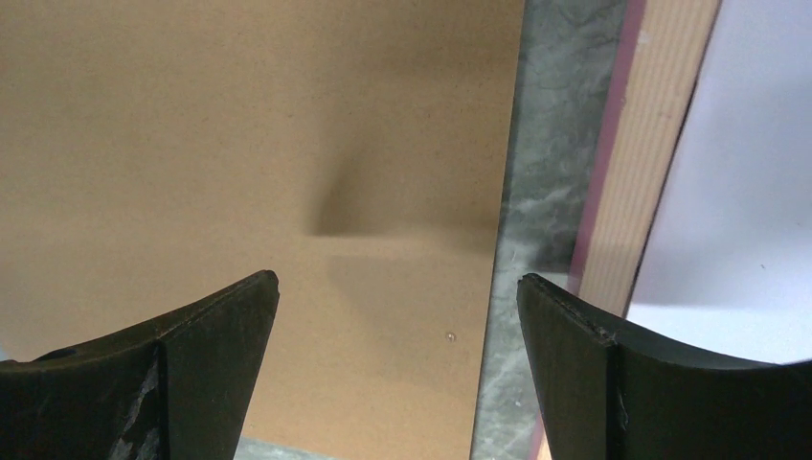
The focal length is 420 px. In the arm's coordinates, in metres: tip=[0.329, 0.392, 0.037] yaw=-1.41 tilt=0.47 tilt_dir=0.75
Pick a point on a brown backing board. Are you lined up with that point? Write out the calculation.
Brown backing board: at (240, 138)
Where the gripper would land: (411, 255)
Error right in the picture ≈ -0.065 m
Error up in the picture ≈ 0.044 m
Picture right, in the arm's axes = (cos(yaw), sin(yaw)) = (cos(-1.41), sin(-1.41)) = (0.160, -0.987)
Picture up, in the arm's axes = (-sin(yaw), cos(yaw)) = (0.987, 0.160)
Move = error right × picture right + error up × picture up = -0.065 × (0.160, -0.987) + 0.044 × (0.987, 0.160) = (0.033, 0.071) m
New position = tip + move = (0.329, 0.392) + (0.033, 0.071) = (0.362, 0.463) m
Length of the move = √(0.033² + 0.071²) = 0.078 m
Lined up (within 0.02 m)? 0.078 ≥ 0.02, so no
